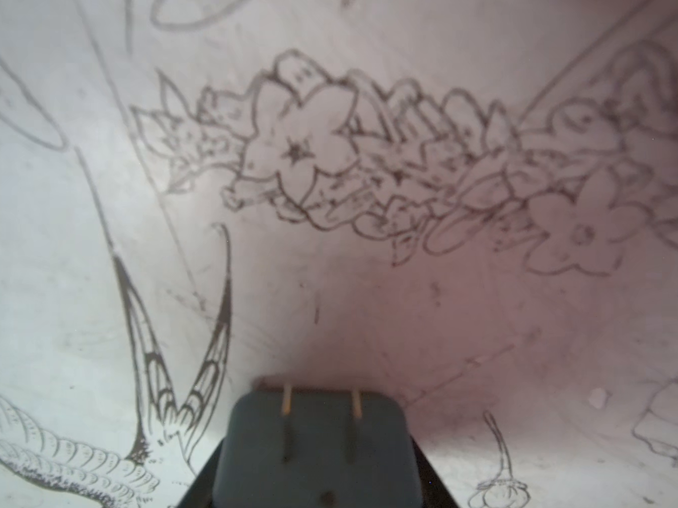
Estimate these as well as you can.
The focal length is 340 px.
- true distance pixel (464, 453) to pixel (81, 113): 5 inches
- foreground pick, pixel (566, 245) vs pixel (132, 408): Pixel (566, 245)
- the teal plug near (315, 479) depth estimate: 3 inches
